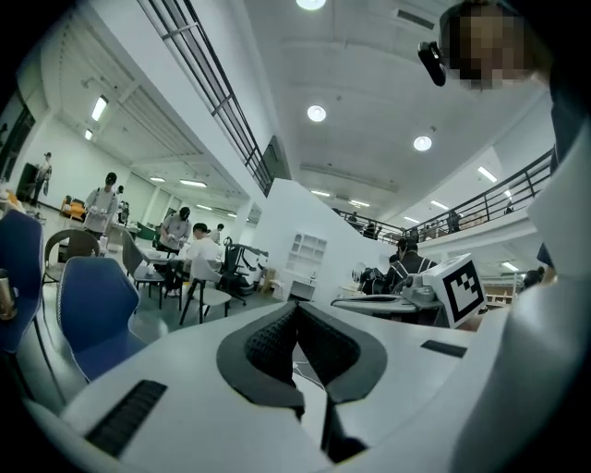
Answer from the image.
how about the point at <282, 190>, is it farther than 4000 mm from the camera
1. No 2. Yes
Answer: 2.
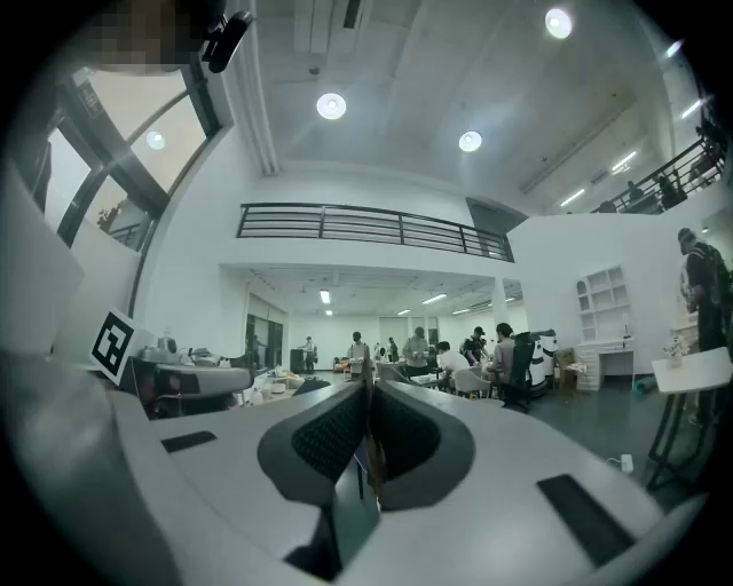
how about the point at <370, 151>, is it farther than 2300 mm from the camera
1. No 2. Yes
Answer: 2.
